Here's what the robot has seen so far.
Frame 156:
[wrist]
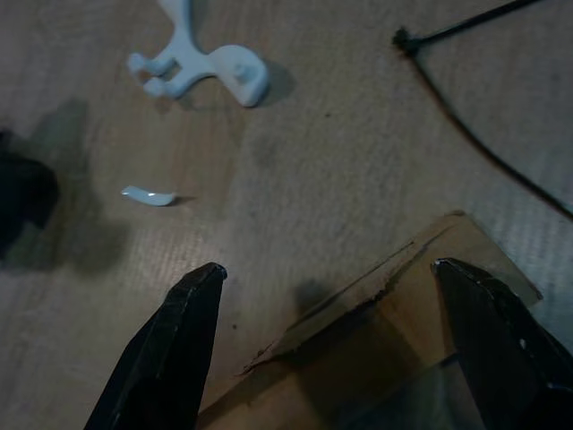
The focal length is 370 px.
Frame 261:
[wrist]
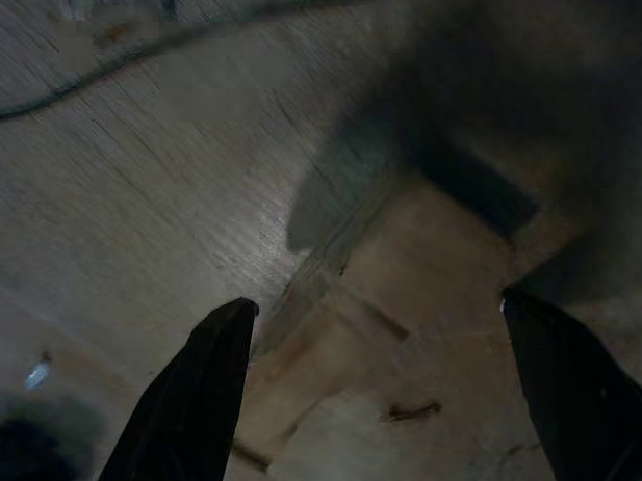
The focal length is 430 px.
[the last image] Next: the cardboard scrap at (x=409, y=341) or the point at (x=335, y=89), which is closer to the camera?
point at (x=335, y=89)
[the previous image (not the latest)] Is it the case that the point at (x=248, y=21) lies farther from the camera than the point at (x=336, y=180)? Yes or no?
Yes.
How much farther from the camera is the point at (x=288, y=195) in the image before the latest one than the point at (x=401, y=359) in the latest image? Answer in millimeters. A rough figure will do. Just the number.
26
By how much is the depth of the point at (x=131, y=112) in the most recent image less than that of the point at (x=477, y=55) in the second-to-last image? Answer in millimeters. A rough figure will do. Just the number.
35
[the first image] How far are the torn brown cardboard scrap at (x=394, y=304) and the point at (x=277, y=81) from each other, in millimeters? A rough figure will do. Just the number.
106
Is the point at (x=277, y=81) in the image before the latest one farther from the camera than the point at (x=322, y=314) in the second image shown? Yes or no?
Yes.
